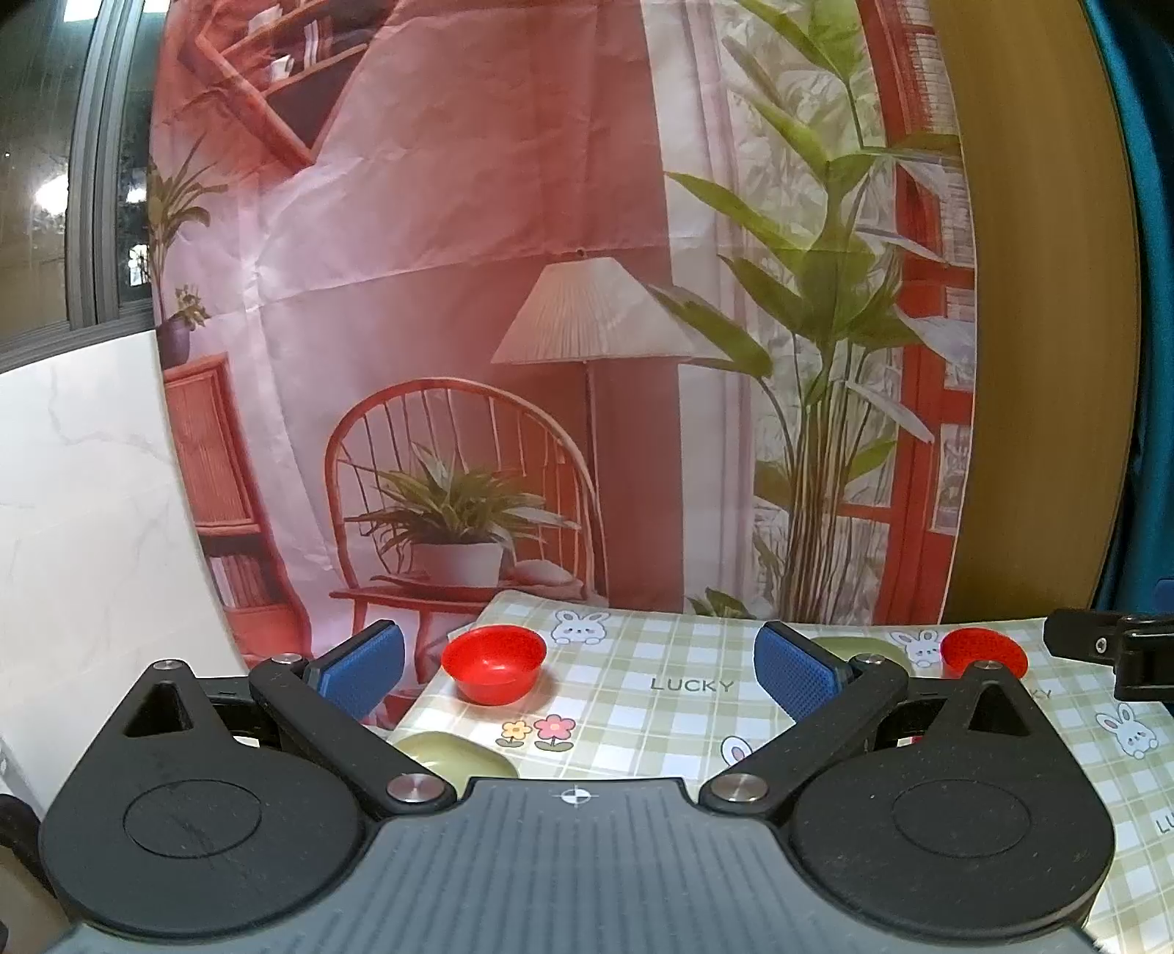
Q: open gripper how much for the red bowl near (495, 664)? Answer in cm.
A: Approx. 11.7 centimeters
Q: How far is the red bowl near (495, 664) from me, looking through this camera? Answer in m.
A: Approx. 0.643 meters
